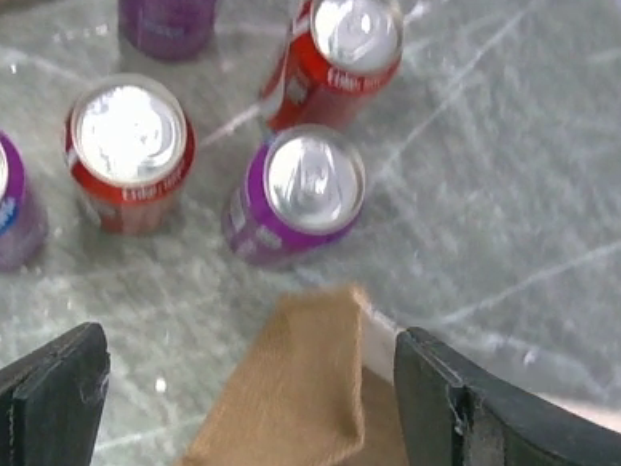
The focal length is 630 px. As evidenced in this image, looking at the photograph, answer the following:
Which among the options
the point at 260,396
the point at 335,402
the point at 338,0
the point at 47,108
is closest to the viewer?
the point at 335,402

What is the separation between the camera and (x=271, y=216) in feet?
1.042

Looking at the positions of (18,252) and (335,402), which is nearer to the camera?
(335,402)

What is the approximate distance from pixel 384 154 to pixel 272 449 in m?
0.236

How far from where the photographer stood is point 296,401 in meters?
0.340

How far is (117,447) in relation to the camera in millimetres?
377

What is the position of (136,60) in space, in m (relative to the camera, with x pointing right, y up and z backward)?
(-0.118, 0.117, -0.425)

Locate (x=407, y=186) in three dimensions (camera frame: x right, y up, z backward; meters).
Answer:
(0.070, 0.033, -0.465)

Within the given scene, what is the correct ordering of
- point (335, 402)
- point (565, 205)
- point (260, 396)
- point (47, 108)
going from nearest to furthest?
1. point (335, 402)
2. point (260, 396)
3. point (47, 108)
4. point (565, 205)

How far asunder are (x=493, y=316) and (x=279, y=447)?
221 millimetres

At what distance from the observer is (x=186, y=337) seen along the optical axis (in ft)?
1.315

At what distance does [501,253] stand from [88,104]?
0.315 metres

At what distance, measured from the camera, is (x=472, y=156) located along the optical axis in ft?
1.588

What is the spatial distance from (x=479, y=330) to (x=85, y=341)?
0.378 m

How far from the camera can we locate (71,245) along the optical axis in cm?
39.1

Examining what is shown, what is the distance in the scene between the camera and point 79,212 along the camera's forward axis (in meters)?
0.396

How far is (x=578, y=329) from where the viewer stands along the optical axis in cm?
48.4

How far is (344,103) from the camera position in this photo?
1.202ft

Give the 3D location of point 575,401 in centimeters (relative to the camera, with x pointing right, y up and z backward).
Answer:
(19.6, -12.5, -47.2)

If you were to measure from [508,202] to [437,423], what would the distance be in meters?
0.397

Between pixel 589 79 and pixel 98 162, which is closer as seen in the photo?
pixel 98 162

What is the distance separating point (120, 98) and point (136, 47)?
0.427 feet
